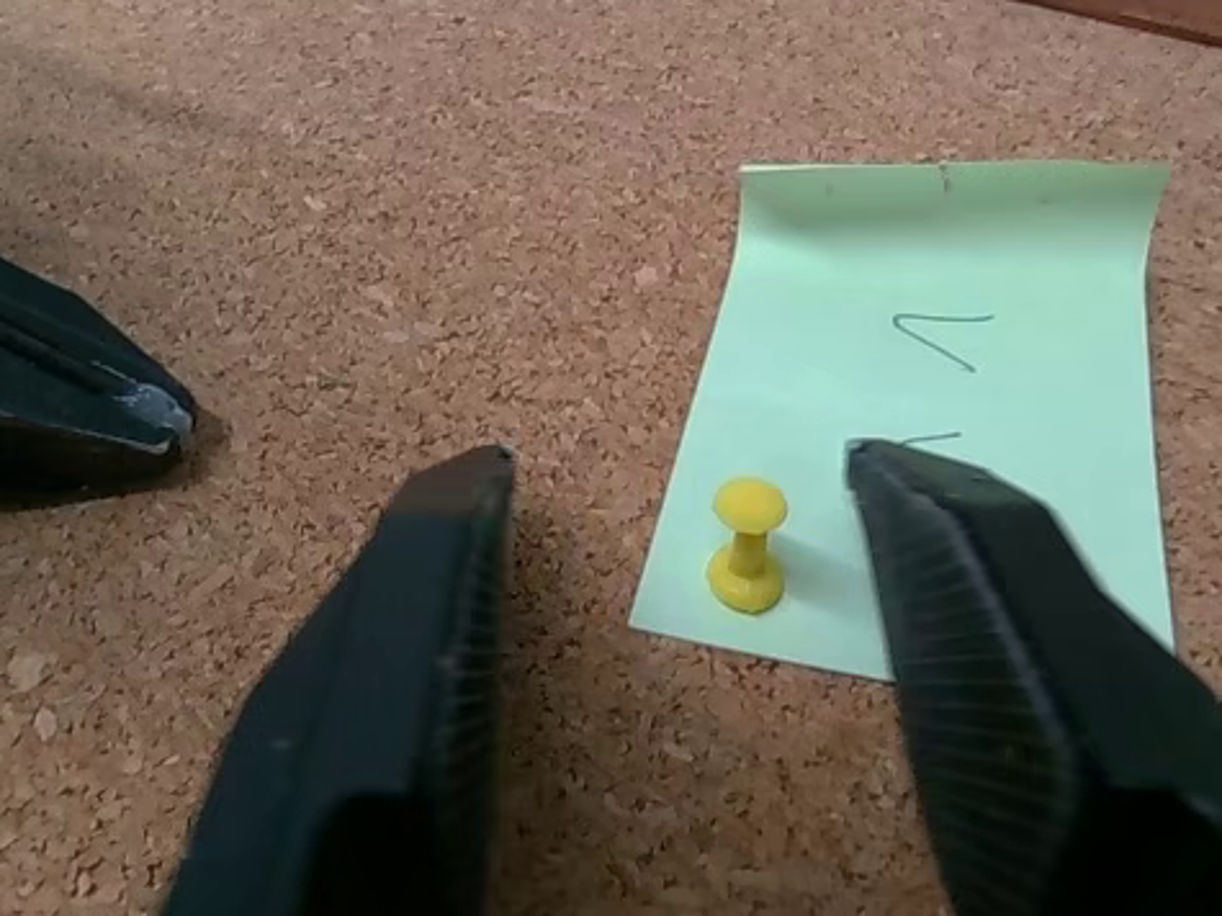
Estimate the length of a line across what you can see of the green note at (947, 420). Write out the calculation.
Physical span ≈ 5.2 cm
Opposite edges: (686, 422), (1150, 419)
Span in the image = √((1150 − 686)² + (422 − 419)²) = 464 px
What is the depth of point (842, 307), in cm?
12.9
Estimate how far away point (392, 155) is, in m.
0.160
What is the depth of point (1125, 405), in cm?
11.4
